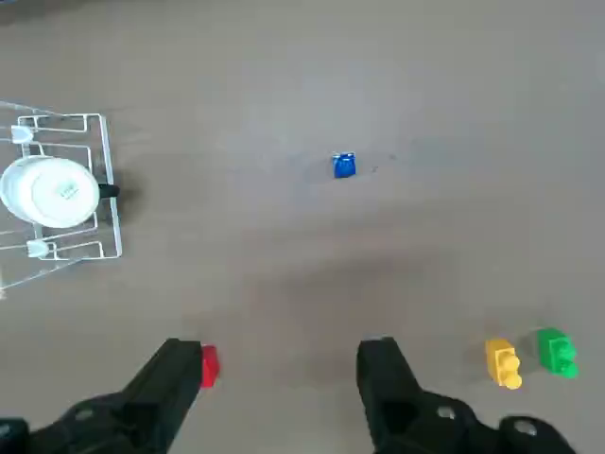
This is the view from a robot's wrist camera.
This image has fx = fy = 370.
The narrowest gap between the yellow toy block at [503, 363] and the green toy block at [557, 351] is 1.9 inches.
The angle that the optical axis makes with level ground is 81°.
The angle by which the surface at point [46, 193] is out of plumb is 55°.
